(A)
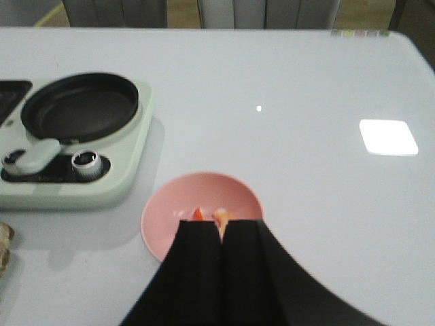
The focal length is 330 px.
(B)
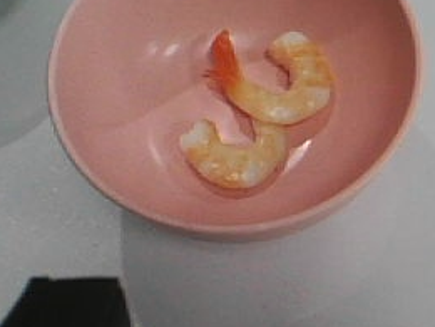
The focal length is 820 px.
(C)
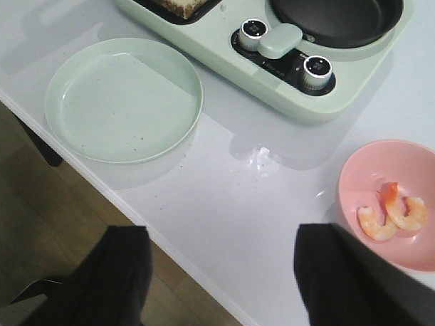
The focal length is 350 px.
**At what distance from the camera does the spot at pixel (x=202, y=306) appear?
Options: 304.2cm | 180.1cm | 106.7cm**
106.7cm

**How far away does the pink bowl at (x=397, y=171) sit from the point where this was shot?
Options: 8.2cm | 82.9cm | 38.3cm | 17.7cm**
38.3cm

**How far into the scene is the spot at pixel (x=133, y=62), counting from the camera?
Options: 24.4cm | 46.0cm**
46.0cm

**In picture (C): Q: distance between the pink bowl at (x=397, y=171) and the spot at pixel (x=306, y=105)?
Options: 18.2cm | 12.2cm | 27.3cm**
12.2cm

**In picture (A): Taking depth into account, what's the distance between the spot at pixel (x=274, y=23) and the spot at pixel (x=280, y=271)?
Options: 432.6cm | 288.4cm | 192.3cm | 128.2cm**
128.2cm

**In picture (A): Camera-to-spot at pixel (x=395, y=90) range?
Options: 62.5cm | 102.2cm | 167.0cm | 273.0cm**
62.5cm

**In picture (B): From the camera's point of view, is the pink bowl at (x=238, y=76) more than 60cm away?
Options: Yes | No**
No

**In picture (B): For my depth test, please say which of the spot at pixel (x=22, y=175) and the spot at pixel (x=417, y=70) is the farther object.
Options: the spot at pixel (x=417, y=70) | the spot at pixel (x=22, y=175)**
the spot at pixel (x=22, y=175)

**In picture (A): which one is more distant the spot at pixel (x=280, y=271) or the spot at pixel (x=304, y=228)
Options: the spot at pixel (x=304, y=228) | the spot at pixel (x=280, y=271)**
the spot at pixel (x=304, y=228)

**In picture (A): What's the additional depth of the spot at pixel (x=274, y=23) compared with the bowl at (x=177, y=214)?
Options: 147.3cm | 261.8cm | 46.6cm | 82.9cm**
82.9cm

